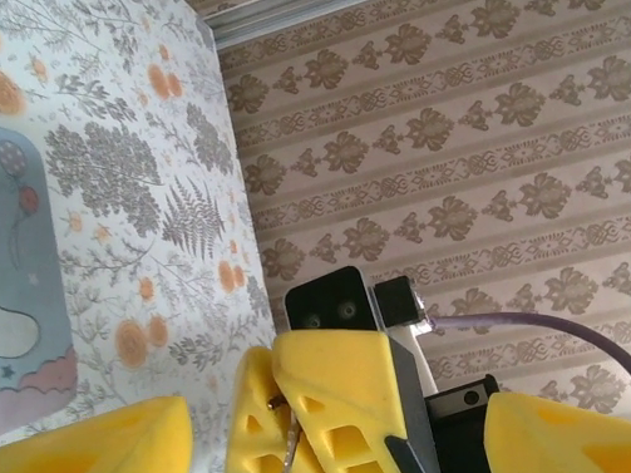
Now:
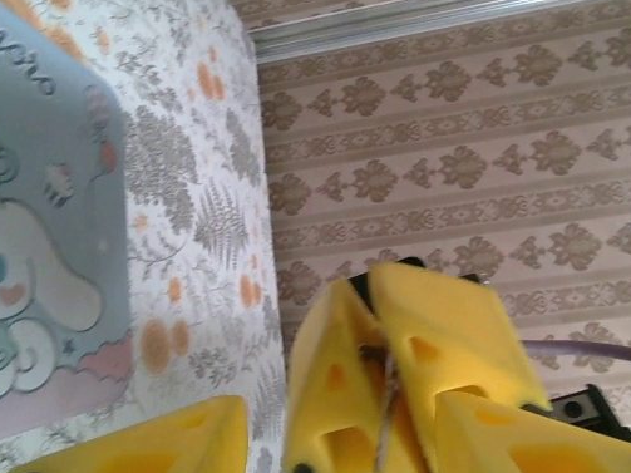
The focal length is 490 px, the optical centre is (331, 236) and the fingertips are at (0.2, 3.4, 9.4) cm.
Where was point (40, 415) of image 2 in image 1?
out of view
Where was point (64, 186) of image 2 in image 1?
out of view
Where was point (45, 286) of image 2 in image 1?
out of view
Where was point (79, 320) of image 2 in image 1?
[15, 348]
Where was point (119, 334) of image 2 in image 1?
[60, 351]
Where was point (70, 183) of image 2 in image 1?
out of view
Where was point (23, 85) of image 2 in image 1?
out of view
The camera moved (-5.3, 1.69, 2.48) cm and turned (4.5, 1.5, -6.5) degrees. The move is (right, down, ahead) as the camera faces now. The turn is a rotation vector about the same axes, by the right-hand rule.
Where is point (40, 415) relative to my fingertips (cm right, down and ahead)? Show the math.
Same point in image 1: out of view, so can't triangulate
Depth by eye ≈ 14.3 cm
Right of the camera = (x - centre x) · depth / focal length = (40 - 331) · 14.3 / 490 = -8.5 cm
Down from the camera = (y - centre y) · depth / focal length = (415 - 236) · 14.3 / 490 = 5.2 cm
Offset = (right, down, depth) - fingertips = (-8.5, 5.2, 14.3) - (0.2, 3.4, 9.4) = (-8.7, 1.8, 4.9) cm
Between the fingers? no
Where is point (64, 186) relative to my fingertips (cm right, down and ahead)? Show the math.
Same point in image 1: out of view, so can't triangulate
Depth by eye ≈ 16.7 cm
Right of the camera = (x - centre x) · depth / focal length = (64 - 331) · 16.7 / 490 = -9.1 cm
Down from the camera = (y - centre y) · depth / focal length = (186 - 236) · 16.7 / 490 = -1.7 cm
Offset = (right, down, depth) - fingertips = (-9.1, -1.7, 16.7) - (0.2, 3.4, 9.4) = (-9.3, -5.1, 7.3) cm
Between the fingers? no
